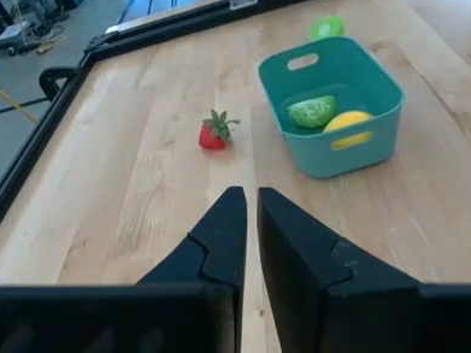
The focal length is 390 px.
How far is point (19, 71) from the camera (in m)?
3.385
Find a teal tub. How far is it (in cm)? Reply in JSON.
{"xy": [328, 68], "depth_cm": 41.8}
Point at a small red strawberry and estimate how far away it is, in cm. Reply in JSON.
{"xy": [216, 130], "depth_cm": 40.9}
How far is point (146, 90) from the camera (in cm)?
58.8
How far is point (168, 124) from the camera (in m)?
0.496
